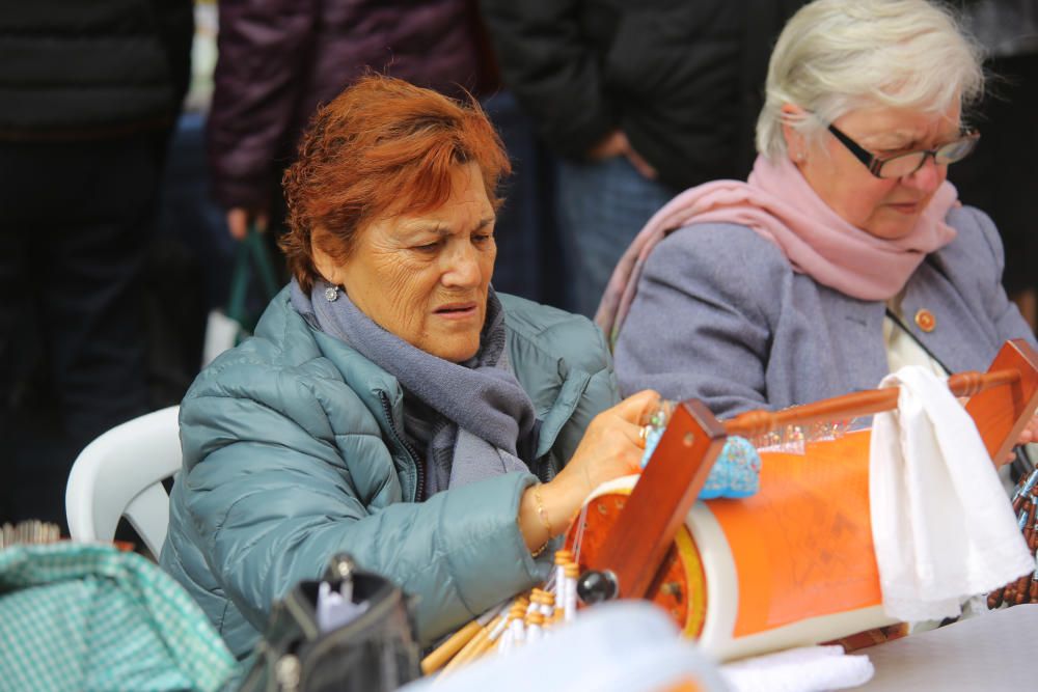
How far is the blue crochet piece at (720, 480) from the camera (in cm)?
379.5
